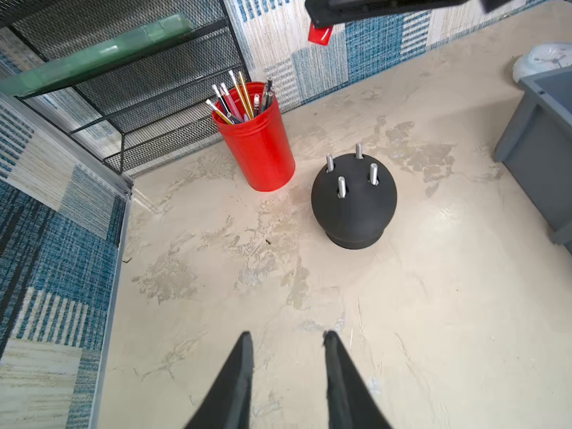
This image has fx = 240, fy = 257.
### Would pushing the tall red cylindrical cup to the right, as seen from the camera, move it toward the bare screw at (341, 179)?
yes

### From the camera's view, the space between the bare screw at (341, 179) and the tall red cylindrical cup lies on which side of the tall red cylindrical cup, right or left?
right

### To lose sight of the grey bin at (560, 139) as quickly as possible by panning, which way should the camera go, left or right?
left

